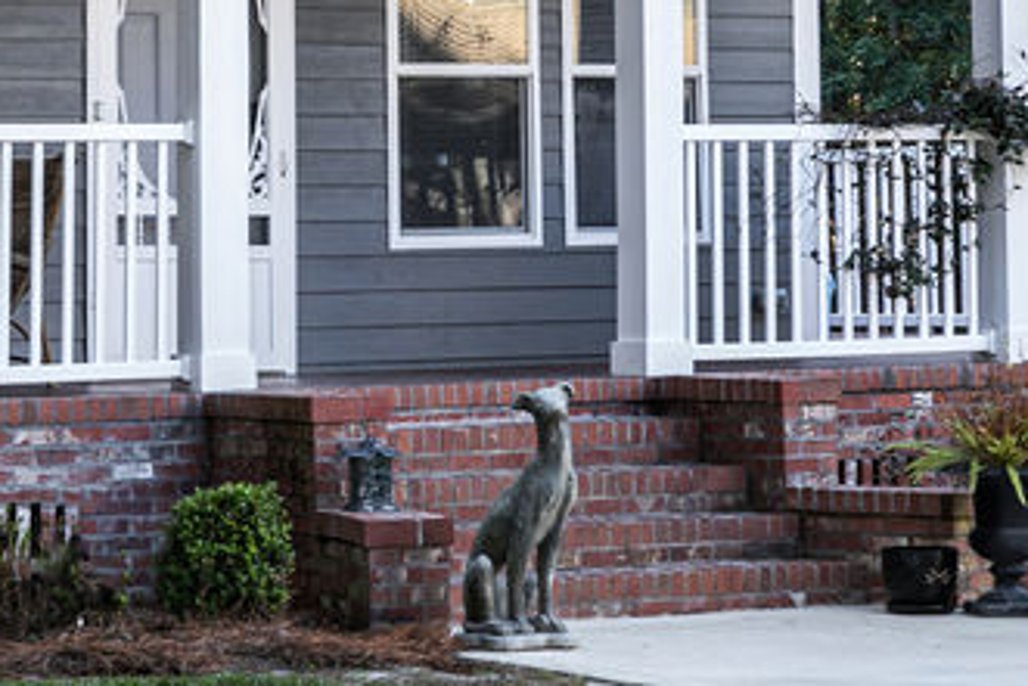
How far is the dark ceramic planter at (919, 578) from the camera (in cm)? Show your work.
Edges: (881, 575), (960, 575)
Actual size ≈ 31.0 cm
Size in pixels = 960 - 881 = 79 px
Focal length ≈ 3070 px
Distance from the camera = focal length × actual size / size in pixels = 3070 × 31.0 / 79 = 1204.7 cm
